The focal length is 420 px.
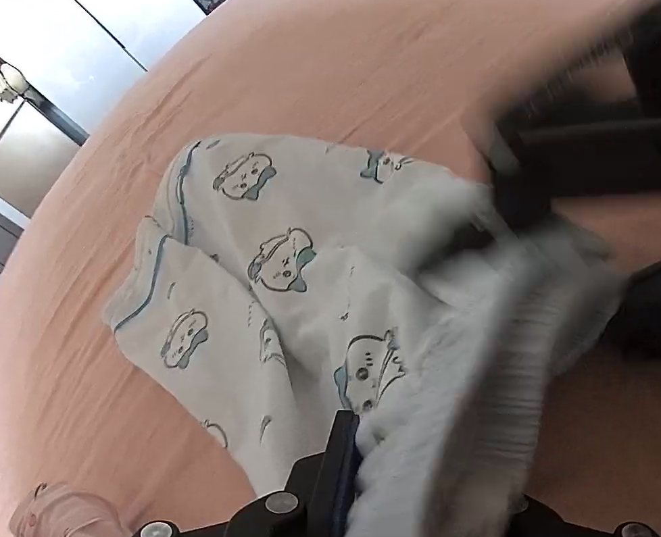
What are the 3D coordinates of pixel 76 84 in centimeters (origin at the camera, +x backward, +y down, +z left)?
(-142.0, -81.2, 112.1)

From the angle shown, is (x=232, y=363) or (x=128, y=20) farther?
(x=128, y=20)

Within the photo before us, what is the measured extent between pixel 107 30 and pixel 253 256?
180.4cm

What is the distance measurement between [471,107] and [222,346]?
0.226 meters

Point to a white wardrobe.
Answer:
(36, 9)

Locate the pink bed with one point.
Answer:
(374, 29)

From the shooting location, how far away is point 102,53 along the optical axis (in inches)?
55.96

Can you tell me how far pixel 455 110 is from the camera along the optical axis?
0.271m

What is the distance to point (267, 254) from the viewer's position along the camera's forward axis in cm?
23.1

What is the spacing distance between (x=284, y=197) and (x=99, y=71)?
5.833 feet

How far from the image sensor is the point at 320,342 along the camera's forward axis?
0.183m

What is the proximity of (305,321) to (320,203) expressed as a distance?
6.8 cm

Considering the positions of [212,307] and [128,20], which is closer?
[212,307]

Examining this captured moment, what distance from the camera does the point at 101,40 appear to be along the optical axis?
54.71 inches

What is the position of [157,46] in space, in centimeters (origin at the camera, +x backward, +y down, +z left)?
(-155.6, -100.0, 80.4)

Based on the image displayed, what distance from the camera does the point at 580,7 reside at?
267mm

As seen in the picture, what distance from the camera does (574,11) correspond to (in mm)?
269

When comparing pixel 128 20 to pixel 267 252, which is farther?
pixel 128 20

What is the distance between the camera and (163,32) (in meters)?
1.538

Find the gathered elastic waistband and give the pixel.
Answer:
(468, 414)
